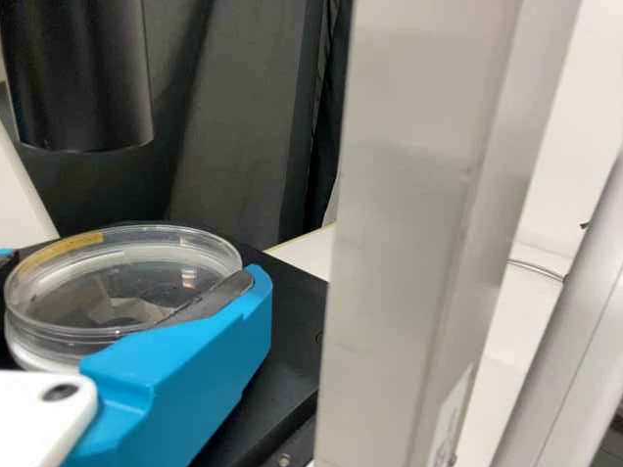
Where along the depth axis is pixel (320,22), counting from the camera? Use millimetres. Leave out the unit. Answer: 833
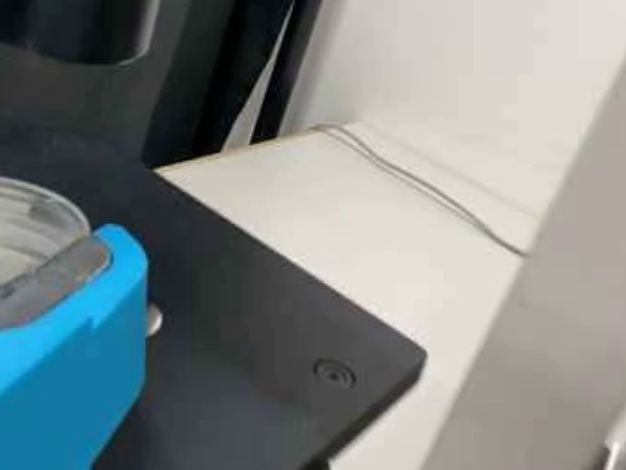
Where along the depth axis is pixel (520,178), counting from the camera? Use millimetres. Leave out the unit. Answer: 875
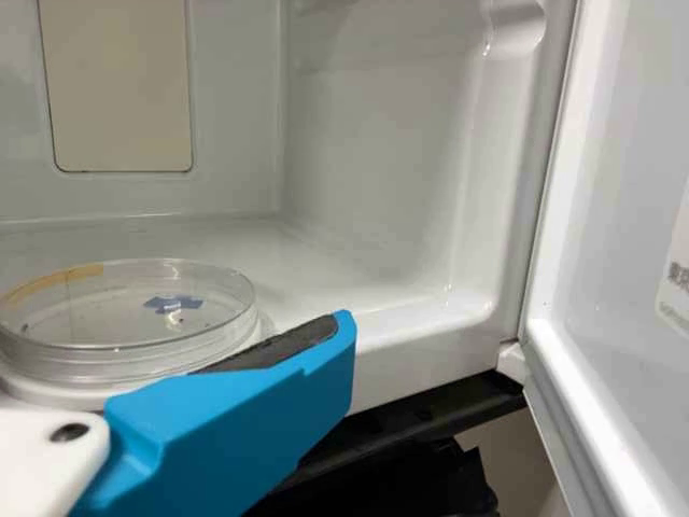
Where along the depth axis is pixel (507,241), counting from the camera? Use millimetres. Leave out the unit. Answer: 241
